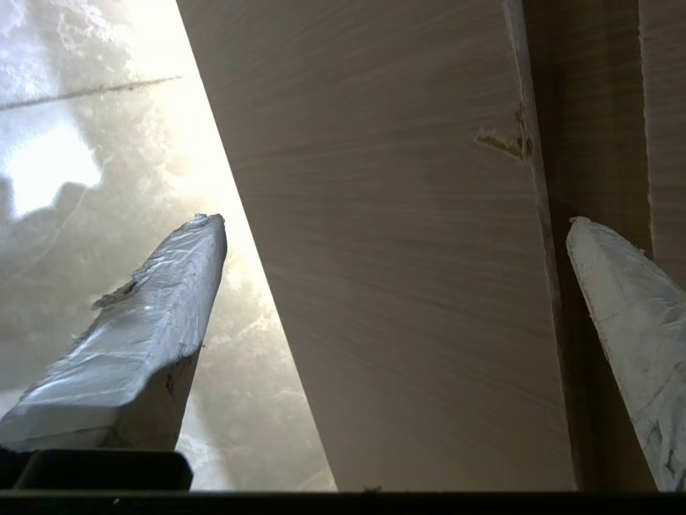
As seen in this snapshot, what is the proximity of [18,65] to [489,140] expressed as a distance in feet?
1.356

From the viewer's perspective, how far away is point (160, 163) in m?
0.453

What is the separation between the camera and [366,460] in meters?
0.301

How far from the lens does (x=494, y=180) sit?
14.8 cm

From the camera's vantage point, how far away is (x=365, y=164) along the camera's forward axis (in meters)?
0.195

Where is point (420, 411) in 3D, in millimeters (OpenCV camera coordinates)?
(38, 74, 222)

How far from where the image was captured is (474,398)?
0.614 feet

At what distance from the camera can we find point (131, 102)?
43.3 cm

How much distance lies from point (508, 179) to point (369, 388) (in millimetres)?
153

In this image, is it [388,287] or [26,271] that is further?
[26,271]

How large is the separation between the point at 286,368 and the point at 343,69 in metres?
0.434

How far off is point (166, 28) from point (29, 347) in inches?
12.42

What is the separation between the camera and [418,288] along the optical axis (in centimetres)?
19.3

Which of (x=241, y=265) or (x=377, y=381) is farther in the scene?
(x=241, y=265)

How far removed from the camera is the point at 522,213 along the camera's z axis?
0.143 meters

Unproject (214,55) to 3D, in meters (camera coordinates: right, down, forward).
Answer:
(-0.074, -0.116, 0.268)

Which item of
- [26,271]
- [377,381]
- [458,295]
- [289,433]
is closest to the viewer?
[458,295]

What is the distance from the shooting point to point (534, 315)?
0.153 meters

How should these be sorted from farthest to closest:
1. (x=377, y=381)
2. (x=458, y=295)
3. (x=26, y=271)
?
1. (x=26, y=271)
2. (x=377, y=381)
3. (x=458, y=295)

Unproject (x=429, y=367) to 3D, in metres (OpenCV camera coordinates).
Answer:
(0.039, 0.048, 0.203)

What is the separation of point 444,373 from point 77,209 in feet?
1.221

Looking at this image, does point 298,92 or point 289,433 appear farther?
point 289,433

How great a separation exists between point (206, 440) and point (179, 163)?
300 mm
